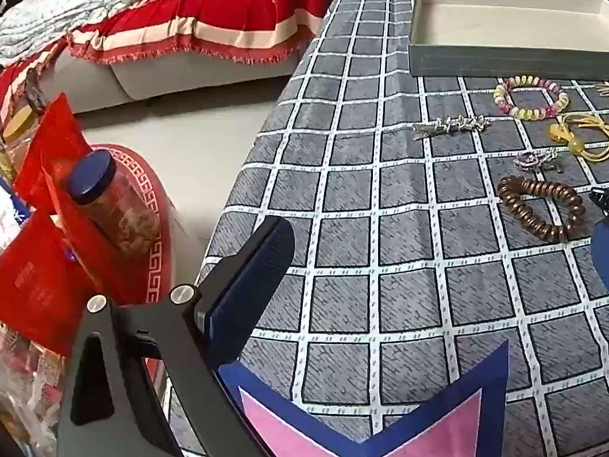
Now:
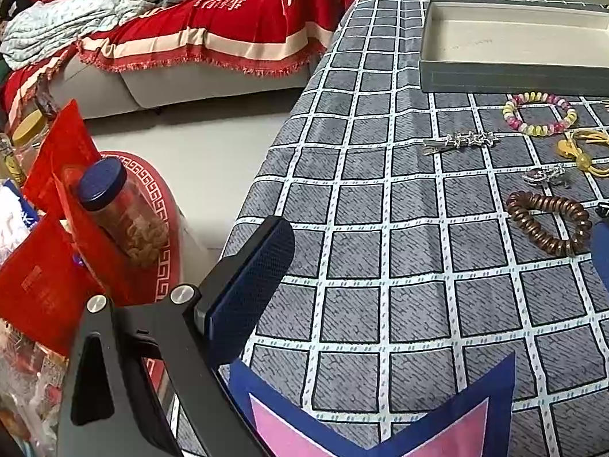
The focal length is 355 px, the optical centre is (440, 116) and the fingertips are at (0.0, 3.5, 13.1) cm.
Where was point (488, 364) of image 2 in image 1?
[480, 353]
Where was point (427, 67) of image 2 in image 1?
[417, 51]
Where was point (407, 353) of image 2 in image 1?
[398, 343]
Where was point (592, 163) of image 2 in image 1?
[584, 147]
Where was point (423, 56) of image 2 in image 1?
[412, 40]
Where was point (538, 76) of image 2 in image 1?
[529, 59]
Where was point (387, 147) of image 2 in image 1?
[376, 132]
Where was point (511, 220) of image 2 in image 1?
[502, 205]
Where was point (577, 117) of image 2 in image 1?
[569, 101]
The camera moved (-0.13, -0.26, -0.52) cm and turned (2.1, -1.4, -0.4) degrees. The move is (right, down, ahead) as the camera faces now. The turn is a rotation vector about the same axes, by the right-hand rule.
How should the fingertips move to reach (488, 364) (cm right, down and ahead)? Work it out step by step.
Match in image 1: (480, 353)
Lens distortion: too large to triangulate
Depth ≈ 14.8 cm
Right of the camera ≈ 2.4 cm
Down from the camera ≈ 12.6 cm
From the fingertips = (right, down, depth) − fingertips = (2.4, 12.6, 14.8) − (0.0, 3.5, 13.1) = (2.4, 9.1, 1.7) cm
Between the fingers? no
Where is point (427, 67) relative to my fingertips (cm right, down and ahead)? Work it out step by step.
Match in image 1: (417, 51)
Lens distortion: small
Without the rotation = (417, 51) rotated by (-2.1, 1.4, 0.4) degrees = (426, 64)
Disparity in y = 64 − 67 = -3 px, too small to triangulate
Depth ≈ 34.0 cm
Right of the camera = (x − centre x) × depth / focal length = (427 − 440) × 34.0 / 355 = -1.2 cm
Down from the camera = (y − centre y) × depth / focal length = (67 − 116) × 34.0 / 355 = -4.7 cm
From the fingertips = (right, down, depth) − fingertips = (-1.2, -4.7, 34.0) − (0.0, 3.5, 13.1) = (-1.2, -8.2, 20.9) cm
Between the fingers? no
